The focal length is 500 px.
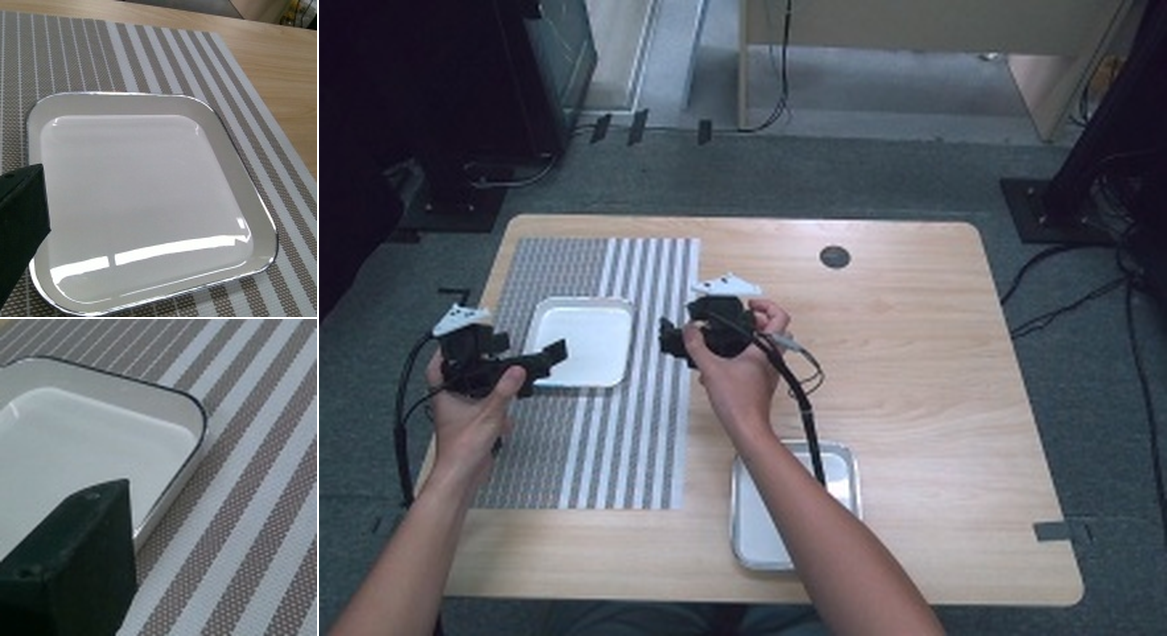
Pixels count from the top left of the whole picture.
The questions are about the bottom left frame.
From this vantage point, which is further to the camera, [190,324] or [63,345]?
[63,345]

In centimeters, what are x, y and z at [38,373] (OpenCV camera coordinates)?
(-6.7, -6.0, 31.2)

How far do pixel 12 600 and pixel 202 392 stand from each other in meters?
0.220

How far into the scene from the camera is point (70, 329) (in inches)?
13.92

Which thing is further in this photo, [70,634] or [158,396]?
[158,396]

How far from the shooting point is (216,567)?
8.09 inches

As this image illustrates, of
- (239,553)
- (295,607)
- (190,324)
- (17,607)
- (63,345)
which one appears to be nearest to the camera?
(17,607)

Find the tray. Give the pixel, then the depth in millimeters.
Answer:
[7, 470], 283 millimeters

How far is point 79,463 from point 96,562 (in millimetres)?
194

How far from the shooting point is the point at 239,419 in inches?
9.95

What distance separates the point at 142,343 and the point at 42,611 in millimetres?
271

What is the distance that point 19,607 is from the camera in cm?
6.7

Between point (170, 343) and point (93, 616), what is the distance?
0.836 feet

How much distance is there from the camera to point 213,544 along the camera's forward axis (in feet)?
0.697

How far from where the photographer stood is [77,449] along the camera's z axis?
275 mm

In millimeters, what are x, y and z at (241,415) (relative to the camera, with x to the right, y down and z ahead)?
(43, -32, 254)

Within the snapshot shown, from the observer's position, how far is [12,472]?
0.921 feet

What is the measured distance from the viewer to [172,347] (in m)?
0.307
